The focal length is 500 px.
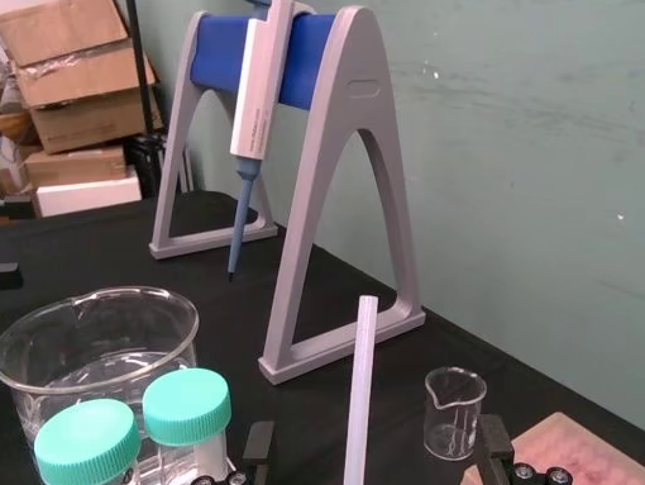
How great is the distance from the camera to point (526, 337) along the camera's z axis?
723mm

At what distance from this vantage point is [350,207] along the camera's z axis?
102.8 centimetres

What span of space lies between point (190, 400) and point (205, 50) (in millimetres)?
426

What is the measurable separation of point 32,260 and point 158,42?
4.542 ft

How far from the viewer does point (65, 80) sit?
63.84 inches

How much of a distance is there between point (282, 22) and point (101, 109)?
60.88 inches

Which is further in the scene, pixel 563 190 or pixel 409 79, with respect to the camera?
pixel 409 79

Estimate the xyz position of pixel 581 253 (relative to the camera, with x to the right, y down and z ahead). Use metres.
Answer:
(0.332, 0.015, 0.620)

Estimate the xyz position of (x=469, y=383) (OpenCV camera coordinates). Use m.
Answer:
(0.100, 0.095, 0.330)

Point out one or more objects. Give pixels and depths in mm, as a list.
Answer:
- rod [357, 429]: 167 mm

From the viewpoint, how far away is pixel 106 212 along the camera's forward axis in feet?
2.523

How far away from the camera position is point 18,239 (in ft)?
2.224

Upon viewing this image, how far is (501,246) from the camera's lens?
2.377 feet

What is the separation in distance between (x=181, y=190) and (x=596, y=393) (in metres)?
1.409

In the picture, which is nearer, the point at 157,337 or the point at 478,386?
the point at 157,337

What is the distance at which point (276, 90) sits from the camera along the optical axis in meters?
0.391

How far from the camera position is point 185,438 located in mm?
192
